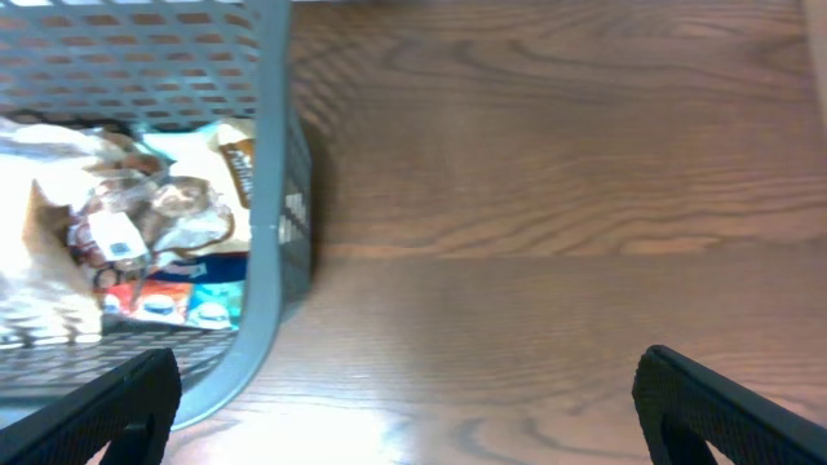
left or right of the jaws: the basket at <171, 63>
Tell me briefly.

In this image, the basket at <171, 63> sits on the gripper's left.

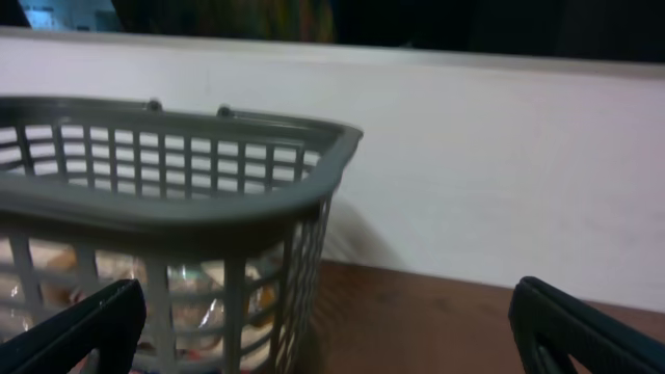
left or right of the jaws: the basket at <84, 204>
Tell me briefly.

In this image, the basket at <84, 204> sits on the gripper's left.

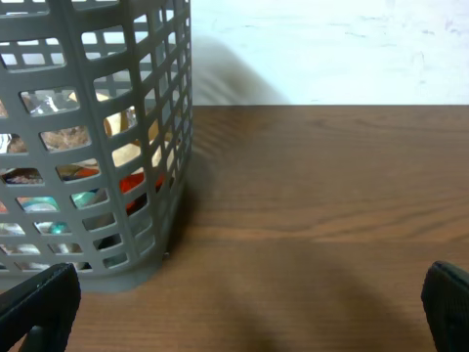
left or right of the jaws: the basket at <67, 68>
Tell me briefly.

In this image, the basket at <67, 68> sits on the gripper's left.

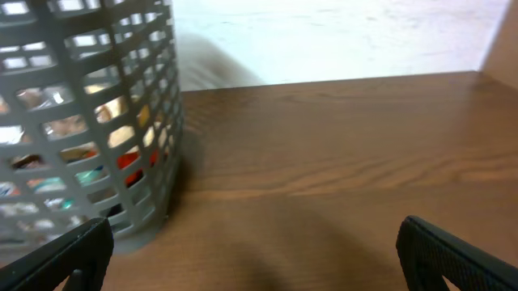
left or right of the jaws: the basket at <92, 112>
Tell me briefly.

In this image, the basket at <92, 112> sits on the gripper's left.

